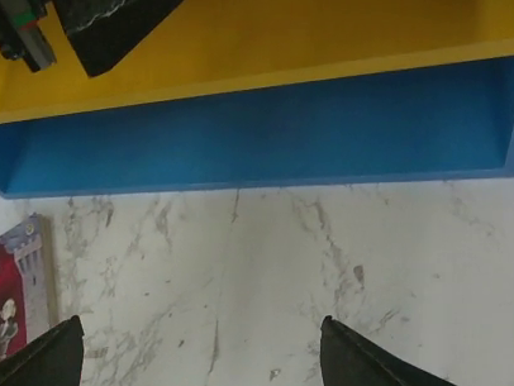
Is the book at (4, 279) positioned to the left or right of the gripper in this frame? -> left
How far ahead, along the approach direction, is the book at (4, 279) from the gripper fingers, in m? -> roughly 0.243 metres
